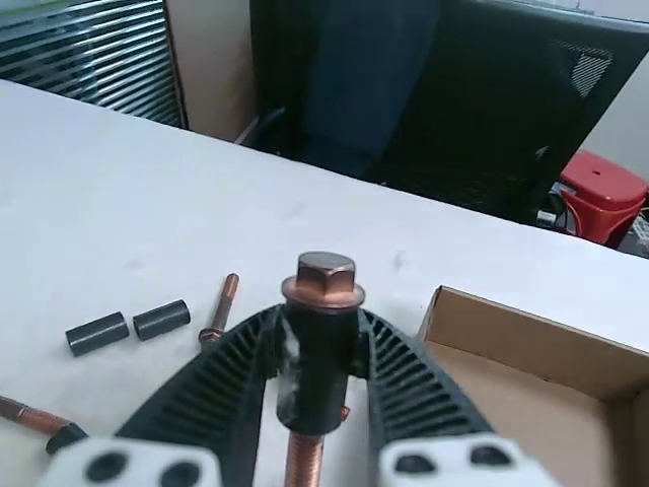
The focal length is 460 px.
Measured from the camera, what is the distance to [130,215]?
401 millimetres

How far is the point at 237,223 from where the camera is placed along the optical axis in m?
0.411

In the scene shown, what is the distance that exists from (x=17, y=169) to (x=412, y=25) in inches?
15.77

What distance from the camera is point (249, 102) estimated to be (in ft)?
4.596

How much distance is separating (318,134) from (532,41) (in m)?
0.249

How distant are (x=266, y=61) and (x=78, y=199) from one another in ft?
3.630

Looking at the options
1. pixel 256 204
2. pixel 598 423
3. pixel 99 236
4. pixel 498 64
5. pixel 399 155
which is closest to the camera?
pixel 598 423

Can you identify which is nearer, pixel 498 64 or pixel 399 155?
pixel 498 64

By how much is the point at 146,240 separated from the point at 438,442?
34.8 centimetres

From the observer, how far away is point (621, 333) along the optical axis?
0.371 meters

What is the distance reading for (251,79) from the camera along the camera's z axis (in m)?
1.384

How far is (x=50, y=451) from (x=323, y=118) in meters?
0.388

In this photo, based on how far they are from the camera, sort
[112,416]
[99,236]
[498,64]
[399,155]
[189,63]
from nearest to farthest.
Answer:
[112,416]
[99,236]
[498,64]
[399,155]
[189,63]

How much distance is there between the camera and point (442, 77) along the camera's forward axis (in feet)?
1.746

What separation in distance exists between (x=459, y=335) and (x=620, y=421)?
115mm

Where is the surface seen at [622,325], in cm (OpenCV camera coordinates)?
(23.7, 6.7, 37.9)

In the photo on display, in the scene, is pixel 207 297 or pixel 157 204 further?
pixel 157 204

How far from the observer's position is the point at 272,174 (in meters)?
0.487

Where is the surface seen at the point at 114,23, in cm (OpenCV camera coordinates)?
(-43.6, -43.6, 90.9)

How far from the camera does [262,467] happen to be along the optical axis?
250 mm

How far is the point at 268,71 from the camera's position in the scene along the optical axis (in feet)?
4.624

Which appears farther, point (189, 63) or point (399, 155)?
point (189, 63)

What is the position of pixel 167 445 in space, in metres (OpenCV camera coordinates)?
(-0.028, 0.034, 0.077)
